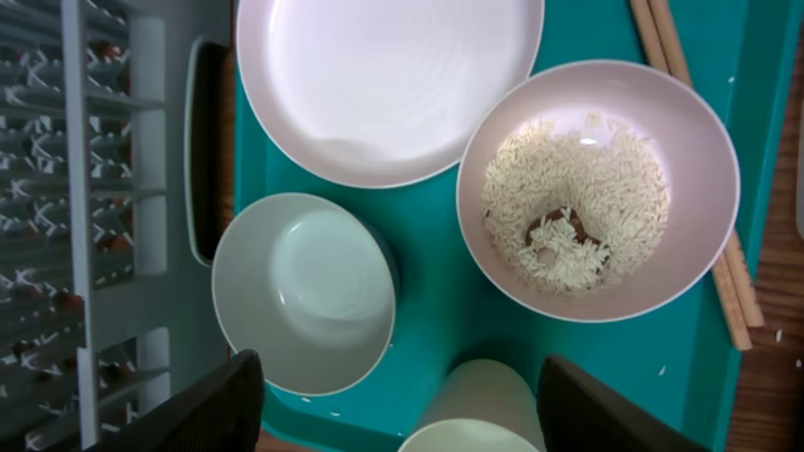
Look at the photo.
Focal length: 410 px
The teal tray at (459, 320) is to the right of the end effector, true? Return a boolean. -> True
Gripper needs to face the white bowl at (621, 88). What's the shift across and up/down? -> Right by 10.6 centimetres; up by 5.0 centimetres
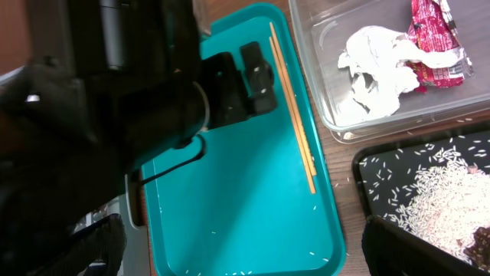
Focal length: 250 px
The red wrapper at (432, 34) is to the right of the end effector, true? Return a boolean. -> True
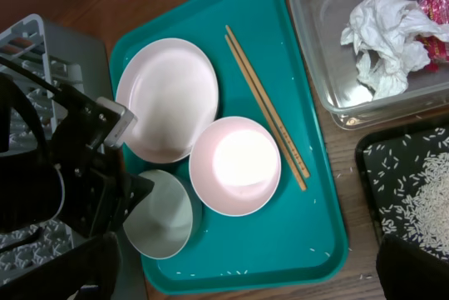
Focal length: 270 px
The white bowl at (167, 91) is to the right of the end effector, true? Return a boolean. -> False
